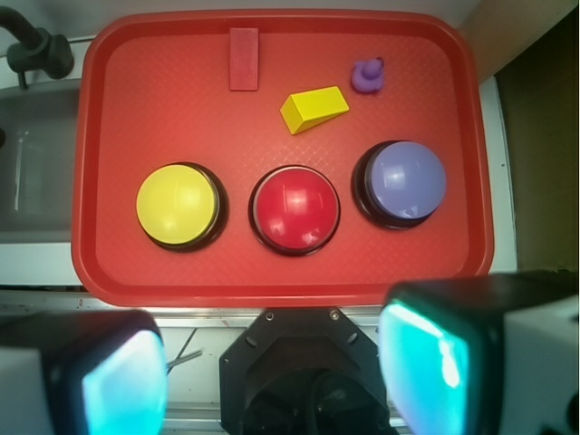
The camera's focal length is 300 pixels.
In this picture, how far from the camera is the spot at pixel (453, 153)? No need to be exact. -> 30 cm
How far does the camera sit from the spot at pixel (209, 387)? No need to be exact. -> 28 cm
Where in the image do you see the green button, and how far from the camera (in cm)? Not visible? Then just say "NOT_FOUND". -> NOT_FOUND
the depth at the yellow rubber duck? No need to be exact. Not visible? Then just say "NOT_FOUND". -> NOT_FOUND
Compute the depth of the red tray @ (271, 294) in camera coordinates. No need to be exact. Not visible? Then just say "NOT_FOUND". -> 28 cm
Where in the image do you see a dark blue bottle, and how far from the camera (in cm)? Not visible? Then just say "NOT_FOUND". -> NOT_FOUND
